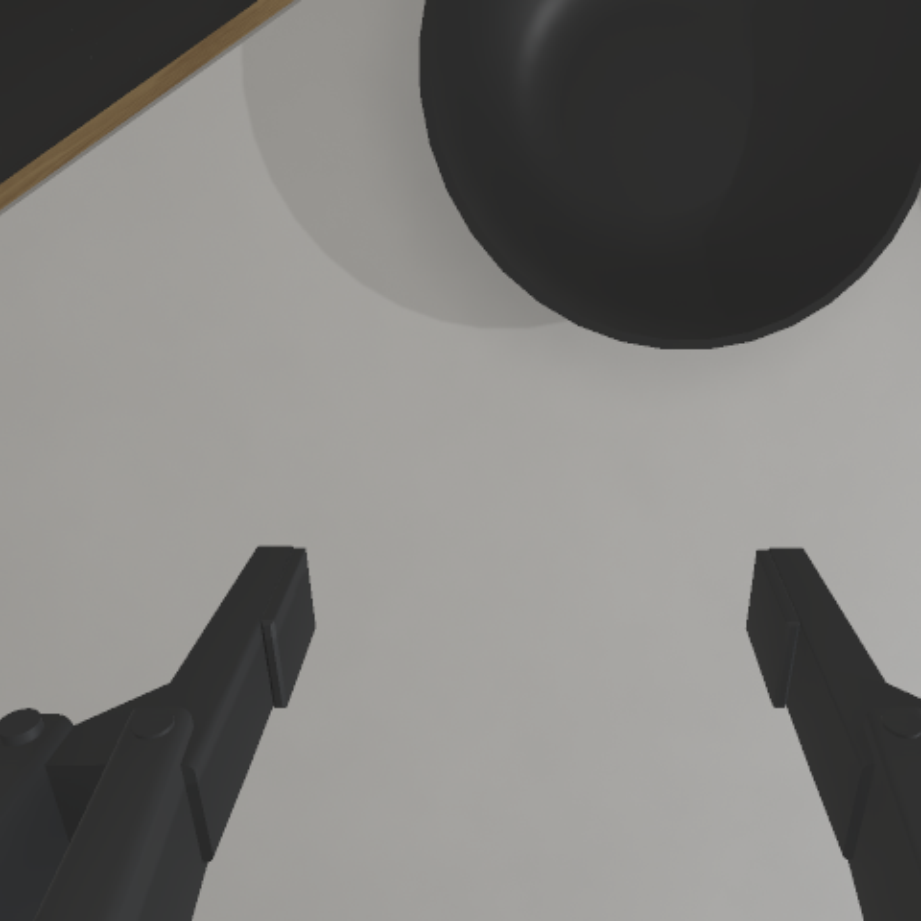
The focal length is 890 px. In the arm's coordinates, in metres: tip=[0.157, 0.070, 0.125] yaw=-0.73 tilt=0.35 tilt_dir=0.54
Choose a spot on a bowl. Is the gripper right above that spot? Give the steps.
Bowl: at (682, 152)
Spot straight below the gripper: (482, 458)
Offset right in the picture ~ 0.067 m
Offset up in the picture ~ 0.105 m
Picture right, in the arm's axes = (cos(yaw), sin(yaw)) = (cos(-0.73), sin(-0.73)) = (0.745, -0.667)
Picture up, in the arm's axes = (-sin(yaw), cos(yaw)) = (0.667, 0.745)
Move = offset right * picture right + offset up * picture up = 0.067 * (0.745, -0.667) + 0.105 * (0.667, 0.745) = (0.120, 0.034) m
Goal = tip + move = (0.157, 0.070) + (0.120, 0.034) = (0.277, 0.104) m
Distance to move = sqrt(0.120**2 + 0.034**2) = 0.125 m
Lined up (within 0.02 m)? 0.125 >= 0.02, so no
